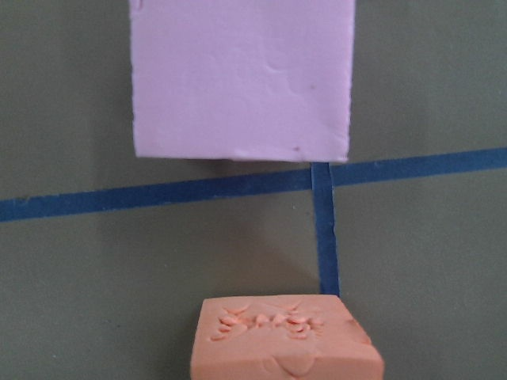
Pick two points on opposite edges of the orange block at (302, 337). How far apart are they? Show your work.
Physical size ≈ 6.0 cm
Opposite edges: (195, 337), (368, 337)
Size in pixels = 368 - 195 = 173 px
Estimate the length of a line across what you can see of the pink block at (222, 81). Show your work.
Physical size ≈ 6.1 cm
Opposite edges: (132, 81), (351, 81)
Size in pixels = 351 - 132 = 219 px
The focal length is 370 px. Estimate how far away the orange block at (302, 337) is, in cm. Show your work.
Depth = focal length · physical size / size in pixels = 370 · 6.0 / 173 = 12.8 cm
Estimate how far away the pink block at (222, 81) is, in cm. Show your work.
Depth = focal length · physical size / size in pixels = 370 · 6.1 / 219 = 10.3 cm
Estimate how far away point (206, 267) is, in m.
0.171
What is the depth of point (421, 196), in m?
0.173
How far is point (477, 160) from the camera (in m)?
0.173
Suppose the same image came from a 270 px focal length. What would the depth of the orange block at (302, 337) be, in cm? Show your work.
Depth = focal length · physical size / size in pixels = 270 · 6.0 / 173 = 9.4 cm
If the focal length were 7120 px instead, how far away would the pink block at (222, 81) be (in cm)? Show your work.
Depth = focal length · physical size / size in pixels = 7120 · 6.1 / 219 = 198.3 cm
